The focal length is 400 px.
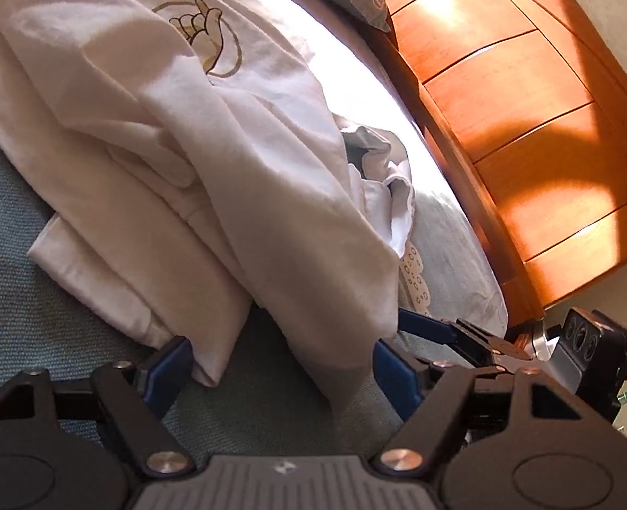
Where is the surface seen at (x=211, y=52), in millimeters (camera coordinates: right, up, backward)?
(-70, 144, -251)

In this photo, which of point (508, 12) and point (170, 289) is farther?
point (508, 12)

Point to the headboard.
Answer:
(529, 104)

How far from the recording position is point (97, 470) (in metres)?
0.052

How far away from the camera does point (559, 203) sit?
78.0 centimetres

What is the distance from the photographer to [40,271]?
0.118 metres

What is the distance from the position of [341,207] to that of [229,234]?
51 millimetres

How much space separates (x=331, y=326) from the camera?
17.6 cm

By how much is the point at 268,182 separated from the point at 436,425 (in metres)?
0.114

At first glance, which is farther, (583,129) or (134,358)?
(583,129)

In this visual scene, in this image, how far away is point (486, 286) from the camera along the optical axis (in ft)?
2.239

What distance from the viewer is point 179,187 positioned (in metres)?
0.157

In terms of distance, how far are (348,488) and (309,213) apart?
12.4 cm

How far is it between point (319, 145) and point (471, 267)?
1.654 feet

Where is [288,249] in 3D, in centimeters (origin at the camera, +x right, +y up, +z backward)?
(-1.0, 0.2, -16.2)

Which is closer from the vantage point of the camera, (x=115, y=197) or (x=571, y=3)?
(x=115, y=197)

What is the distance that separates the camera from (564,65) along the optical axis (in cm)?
81.0

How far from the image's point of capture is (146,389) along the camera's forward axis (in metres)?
0.096
